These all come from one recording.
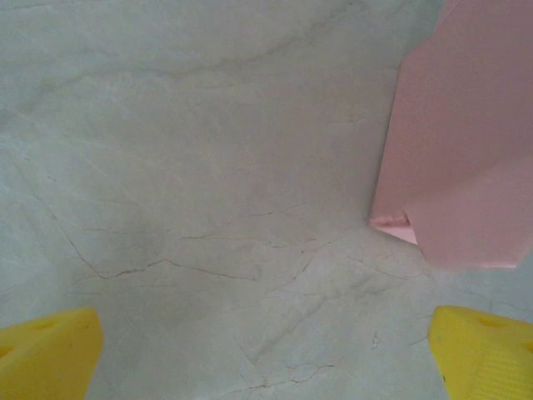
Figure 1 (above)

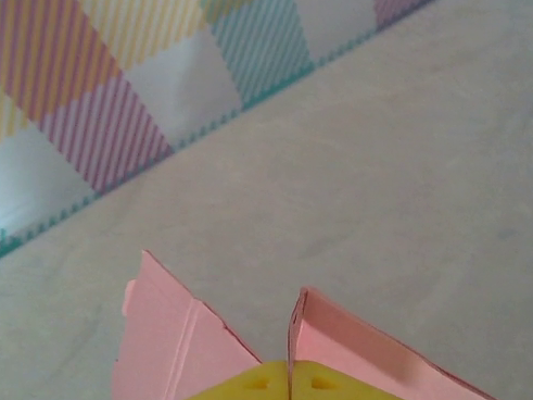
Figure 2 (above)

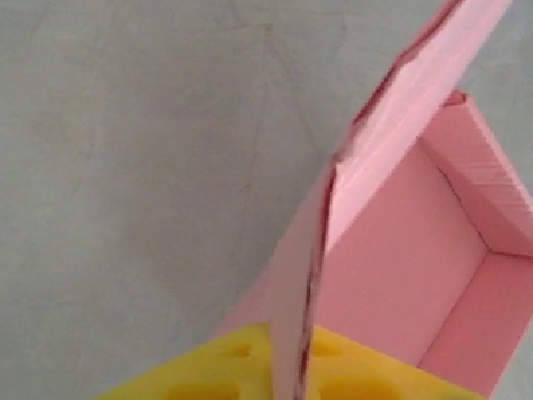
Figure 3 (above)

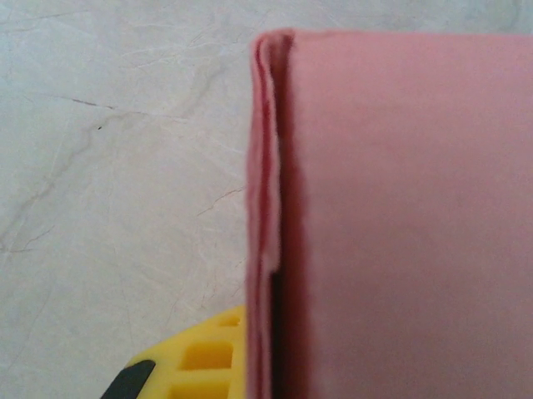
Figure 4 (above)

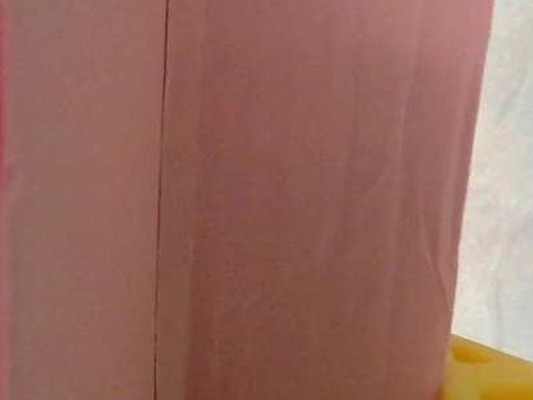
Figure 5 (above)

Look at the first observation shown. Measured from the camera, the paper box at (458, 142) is 17.4cm away.
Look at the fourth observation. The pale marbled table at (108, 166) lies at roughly 13.1cm from the camera.
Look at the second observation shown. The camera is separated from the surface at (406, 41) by 42.3cm.
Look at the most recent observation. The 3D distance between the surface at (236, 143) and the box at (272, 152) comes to 0.4cm.
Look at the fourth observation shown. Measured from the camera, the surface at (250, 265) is 12.7cm away.
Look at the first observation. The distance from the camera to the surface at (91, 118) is 18.9cm.
